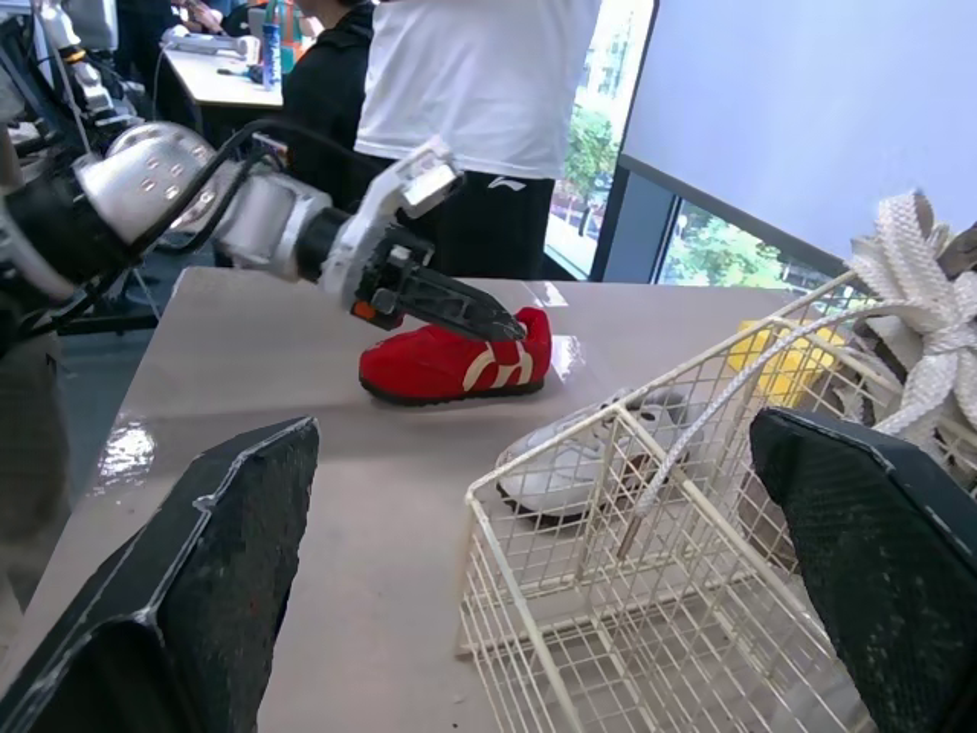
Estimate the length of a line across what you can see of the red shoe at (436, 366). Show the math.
Physical size ~ 14.9 cm
Endpoints: (359, 380), (551, 346)
Size in the image = sqrt((551 - 359)**2 + (380 - 346)**2) = 195 px
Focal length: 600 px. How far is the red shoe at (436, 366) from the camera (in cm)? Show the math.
Depth = focal length * physical size / size in the image = 600 * 14.9 / 195 = 45.8 cm
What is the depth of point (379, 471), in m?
0.395
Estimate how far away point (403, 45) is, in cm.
93.0
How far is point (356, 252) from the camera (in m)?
0.348
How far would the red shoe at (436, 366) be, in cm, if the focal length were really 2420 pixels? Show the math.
Depth = focal length * physical size / size in the image = 2420 * 14.9 / 195 = 184.9 cm
